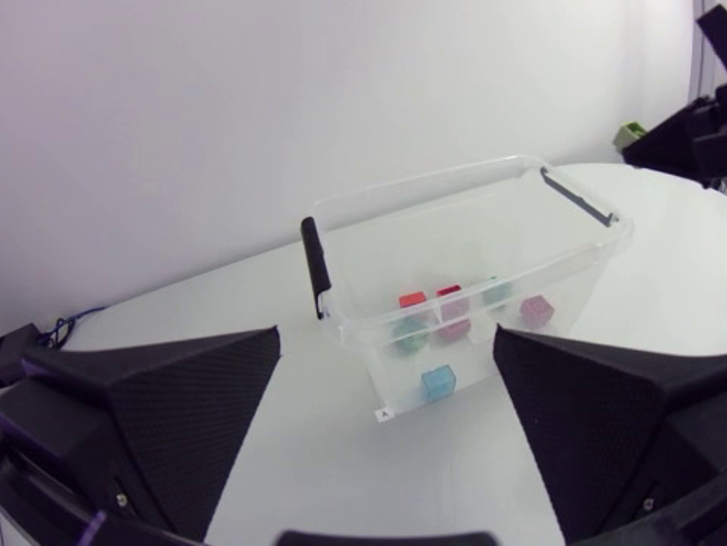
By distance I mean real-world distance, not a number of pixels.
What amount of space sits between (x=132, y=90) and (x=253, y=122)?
0.21m

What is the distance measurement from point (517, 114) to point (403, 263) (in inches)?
18.74

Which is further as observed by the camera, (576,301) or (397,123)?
(397,123)

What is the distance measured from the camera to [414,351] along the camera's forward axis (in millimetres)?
260

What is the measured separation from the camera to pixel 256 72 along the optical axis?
1.443ft

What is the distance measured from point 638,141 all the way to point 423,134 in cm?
48.4

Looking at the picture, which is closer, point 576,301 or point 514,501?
point 514,501

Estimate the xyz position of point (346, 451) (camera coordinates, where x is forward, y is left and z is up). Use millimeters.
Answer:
(318, 20, -182)

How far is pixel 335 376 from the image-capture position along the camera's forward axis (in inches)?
15.46

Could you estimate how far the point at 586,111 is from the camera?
666mm

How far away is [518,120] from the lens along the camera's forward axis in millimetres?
630

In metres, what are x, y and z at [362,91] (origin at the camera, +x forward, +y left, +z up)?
(0.511, 0.005, 0.297)

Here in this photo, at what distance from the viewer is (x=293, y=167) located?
55.5 centimetres

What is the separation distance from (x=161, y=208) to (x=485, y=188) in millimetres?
513

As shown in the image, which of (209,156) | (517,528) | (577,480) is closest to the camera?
(577,480)

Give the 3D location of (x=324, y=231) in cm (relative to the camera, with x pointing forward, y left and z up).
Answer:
(35.8, 4.1, 4.4)

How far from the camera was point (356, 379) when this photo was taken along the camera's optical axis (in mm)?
385

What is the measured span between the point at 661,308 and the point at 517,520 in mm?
355

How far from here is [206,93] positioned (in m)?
0.43

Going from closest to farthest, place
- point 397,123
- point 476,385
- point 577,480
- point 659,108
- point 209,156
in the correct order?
1. point 577,480
2. point 476,385
3. point 209,156
4. point 397,123
5. point 659,108

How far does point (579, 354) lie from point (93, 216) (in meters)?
0.68

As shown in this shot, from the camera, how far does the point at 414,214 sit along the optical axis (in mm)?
375

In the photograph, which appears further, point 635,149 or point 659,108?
point 659,108
